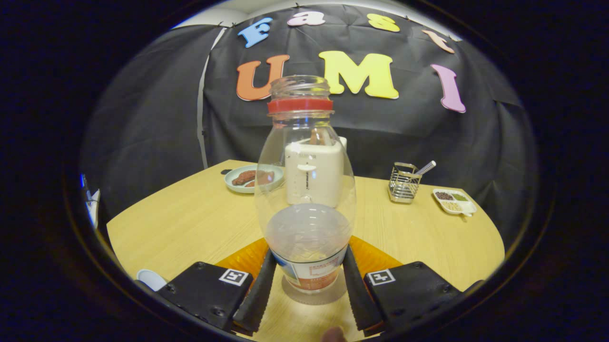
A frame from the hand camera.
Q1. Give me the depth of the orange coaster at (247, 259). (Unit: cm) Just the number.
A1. 9

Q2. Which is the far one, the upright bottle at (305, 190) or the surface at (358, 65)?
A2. surface at (358, 65)

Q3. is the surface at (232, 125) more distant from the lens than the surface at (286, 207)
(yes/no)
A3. yes

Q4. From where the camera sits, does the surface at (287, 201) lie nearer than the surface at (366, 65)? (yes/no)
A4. yes

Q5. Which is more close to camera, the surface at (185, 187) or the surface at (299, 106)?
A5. surface at (299, 106)

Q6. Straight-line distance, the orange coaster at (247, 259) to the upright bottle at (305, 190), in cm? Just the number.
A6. 7

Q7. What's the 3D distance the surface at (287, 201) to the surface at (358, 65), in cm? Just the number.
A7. 74

